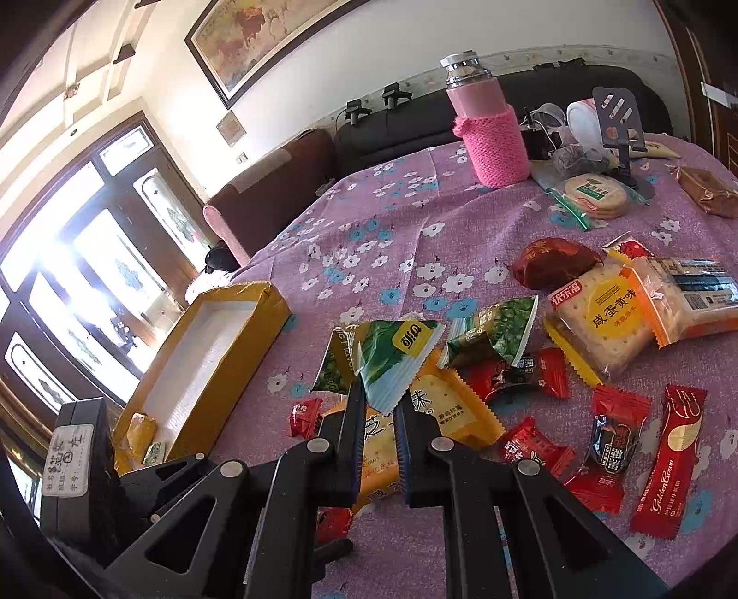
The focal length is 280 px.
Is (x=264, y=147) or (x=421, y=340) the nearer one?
(x=421, y=340)

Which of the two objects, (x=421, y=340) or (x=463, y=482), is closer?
(x=463, y=482)

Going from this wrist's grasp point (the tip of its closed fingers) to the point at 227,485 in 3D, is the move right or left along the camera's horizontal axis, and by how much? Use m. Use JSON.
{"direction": "left", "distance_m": 0.039}

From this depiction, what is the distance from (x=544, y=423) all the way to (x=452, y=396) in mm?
57

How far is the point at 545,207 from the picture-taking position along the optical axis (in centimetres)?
24.5

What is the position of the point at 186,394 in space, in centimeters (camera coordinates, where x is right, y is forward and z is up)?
(-25.5, 30.8, -10.4)

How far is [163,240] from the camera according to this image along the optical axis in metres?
2.43

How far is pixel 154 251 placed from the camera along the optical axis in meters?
2.36

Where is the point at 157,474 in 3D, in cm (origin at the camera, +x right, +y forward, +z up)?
(-14.8, 12.6, -10.7)

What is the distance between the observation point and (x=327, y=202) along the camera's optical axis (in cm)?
59.4

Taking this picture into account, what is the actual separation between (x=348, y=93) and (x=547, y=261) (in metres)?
1.84

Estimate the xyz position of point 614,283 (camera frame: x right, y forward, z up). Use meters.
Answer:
(0.158, 0.138, 0.022)

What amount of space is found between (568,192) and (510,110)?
0.12 metres

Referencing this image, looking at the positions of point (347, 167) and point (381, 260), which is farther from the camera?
point (347, 167)

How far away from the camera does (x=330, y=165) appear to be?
1.63 meters

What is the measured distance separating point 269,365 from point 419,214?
0.25 metres

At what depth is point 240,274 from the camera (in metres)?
0.49

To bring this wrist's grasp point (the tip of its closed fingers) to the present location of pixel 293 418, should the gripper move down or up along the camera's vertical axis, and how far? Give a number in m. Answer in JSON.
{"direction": "down", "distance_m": 0.040}

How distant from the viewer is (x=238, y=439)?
8.80 inches

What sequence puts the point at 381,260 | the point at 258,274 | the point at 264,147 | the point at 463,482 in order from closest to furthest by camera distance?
the point at 463,482 → the point at 381,260 → the point at 258,274 → the point at 264,147

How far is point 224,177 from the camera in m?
2.44

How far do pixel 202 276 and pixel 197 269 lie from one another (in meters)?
0.78

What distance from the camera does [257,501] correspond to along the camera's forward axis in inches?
2.41

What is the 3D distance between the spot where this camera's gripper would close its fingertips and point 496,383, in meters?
0.07

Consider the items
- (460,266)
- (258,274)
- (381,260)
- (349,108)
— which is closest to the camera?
(460,266)

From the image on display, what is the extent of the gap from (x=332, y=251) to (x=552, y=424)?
33.3 cm

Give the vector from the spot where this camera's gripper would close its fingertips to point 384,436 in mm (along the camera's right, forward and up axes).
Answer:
(4, 21, -31)
